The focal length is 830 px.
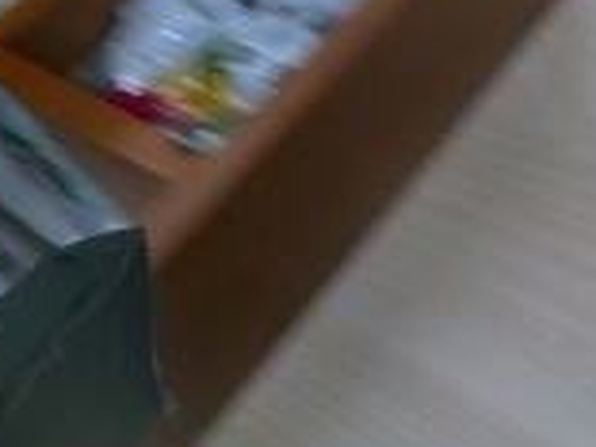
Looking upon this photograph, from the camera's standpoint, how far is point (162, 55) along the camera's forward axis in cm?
17.1

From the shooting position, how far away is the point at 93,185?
0.154 m

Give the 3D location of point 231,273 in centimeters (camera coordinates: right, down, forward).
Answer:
(-1.1, 0.9, 14.8)

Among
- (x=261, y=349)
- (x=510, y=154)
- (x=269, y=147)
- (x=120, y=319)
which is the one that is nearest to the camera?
(x=120, y=319)

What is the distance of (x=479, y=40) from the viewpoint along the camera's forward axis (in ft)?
0.611

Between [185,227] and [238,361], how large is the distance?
0.040m

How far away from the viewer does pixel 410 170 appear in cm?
18.7

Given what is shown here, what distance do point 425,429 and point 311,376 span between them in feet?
0.086

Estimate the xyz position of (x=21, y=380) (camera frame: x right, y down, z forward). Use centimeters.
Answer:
(-2.0, 1.2, 6.4)

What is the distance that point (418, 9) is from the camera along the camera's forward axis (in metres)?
0.158

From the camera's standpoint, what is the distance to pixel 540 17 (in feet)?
0.692

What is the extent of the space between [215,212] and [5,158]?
0.044 metres

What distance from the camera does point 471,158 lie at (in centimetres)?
19.3

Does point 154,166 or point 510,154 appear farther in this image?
point 510,154

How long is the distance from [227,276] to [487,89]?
0.092m

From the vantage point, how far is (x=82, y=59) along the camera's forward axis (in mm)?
177

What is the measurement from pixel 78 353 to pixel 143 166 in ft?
0.243

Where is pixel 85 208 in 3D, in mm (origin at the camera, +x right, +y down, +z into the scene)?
(-38, -3, 156)

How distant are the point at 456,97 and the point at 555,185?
31 mm

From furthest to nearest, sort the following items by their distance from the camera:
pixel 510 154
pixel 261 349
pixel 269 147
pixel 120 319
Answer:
1. pixel 510 154
2. pixel 261 349
3. pixel 269 147
4. pixel 120 319

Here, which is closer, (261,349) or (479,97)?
(261,349)

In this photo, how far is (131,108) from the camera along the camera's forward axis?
6.43 inches
